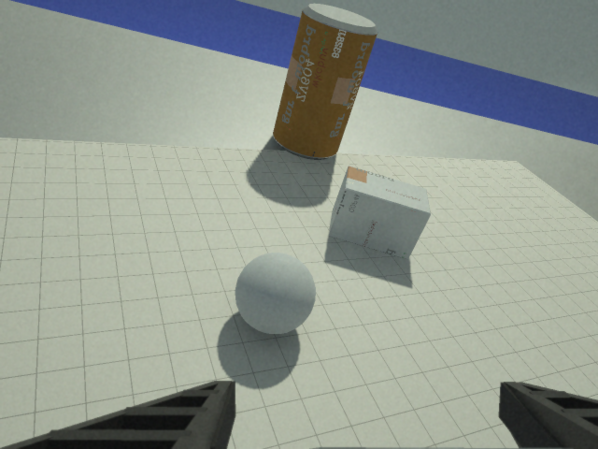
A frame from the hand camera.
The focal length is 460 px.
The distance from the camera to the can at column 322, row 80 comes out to fifteen inches.
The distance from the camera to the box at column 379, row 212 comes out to thirteen inches.
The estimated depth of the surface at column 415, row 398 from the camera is nine inches.
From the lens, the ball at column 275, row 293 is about nine inches away.
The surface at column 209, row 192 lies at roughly fourteen inches from the camera.
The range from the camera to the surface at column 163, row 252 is eleven inches.
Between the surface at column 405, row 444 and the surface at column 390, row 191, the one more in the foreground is the surface at column 405, row 444.
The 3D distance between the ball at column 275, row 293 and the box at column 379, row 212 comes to five inches.
